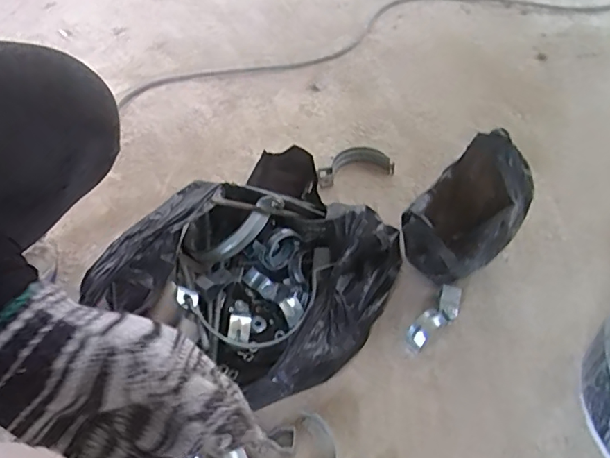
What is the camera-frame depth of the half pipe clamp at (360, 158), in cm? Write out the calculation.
Edges: (317, 178), (394, 163)
Actual span across the view: about 12.7 cm
Span in the image = sqrt((394 - 317)^2 + (178 - 163)^2) = 78 px
Focal length: about 510 px
Depth = focal length * actual span / span in the image = 510 * 12.7 / 78 = 83.0 cm
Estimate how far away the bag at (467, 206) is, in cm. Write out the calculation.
Edges: (522, 154), (414, 267)
Actual span across the view: about 20.0 cm
Span in the image = sqrt((522 - 414)^2 + (267 - 154)^2) = 156 px
Depth = focal length * actual span / span in the image = 510 * 20.0 / 156 = 65.4 cm
